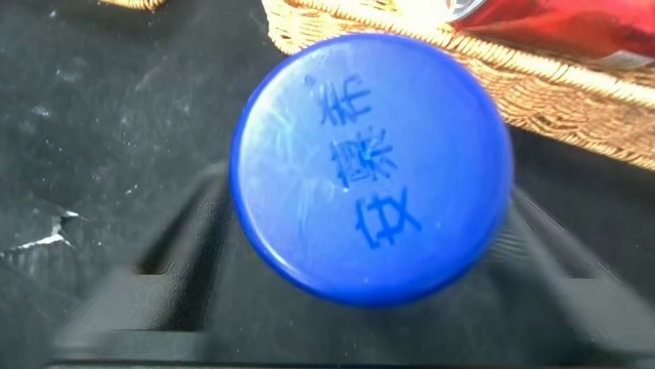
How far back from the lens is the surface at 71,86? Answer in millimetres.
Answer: 265 mm from the camera.
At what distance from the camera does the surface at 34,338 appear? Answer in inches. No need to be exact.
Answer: It's 9 in away.
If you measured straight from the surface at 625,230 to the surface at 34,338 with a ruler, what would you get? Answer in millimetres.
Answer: I'd say 401 mm.
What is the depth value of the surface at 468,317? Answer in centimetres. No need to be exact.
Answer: Looks like 21 cm.
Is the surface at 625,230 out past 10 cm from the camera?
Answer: Yes.
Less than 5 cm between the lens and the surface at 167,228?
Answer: No.
